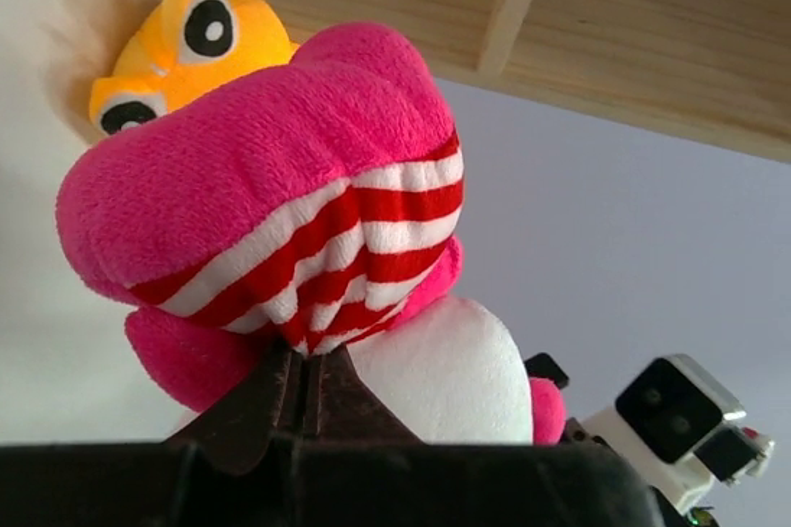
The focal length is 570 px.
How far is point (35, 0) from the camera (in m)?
0.243
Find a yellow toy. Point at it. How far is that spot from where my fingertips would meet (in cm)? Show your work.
Where the fingertips would meet: at (310, 341), depth ~ 14.9 cm
Yellow toy: at (208, 36), depth ~ 27.6 cm
Ahead = object depth - fingertip depth = 27.6 - 14.9 = 12.7 cm
Right of the fingertips ~ -5.5 cm
Down from the fingertips ~ -13.5 cm
Straight-line distance = sqrt(ahead**2 + right**2 + down**2) = sqrt(12.7**2 + (-5.5)**2 + (-13.5)**2) = 19.3 cm
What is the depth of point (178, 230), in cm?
10.7
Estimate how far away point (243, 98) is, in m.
0.115
